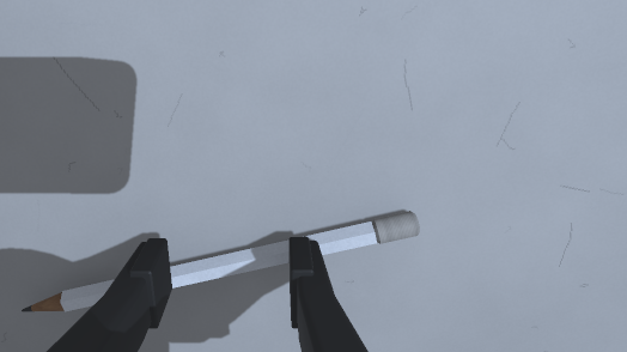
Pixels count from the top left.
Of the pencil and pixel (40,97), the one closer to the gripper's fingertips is the pencil.
